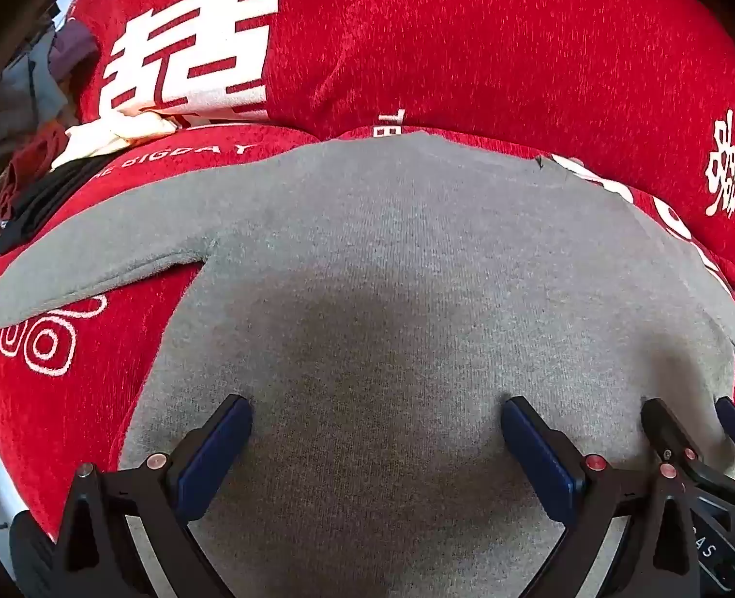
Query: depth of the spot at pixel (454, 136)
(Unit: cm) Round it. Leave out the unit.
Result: 31
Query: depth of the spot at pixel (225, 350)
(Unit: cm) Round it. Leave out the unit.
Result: 13
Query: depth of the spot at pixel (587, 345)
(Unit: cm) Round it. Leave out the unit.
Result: 13
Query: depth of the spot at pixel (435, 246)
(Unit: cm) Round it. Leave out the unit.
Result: 17
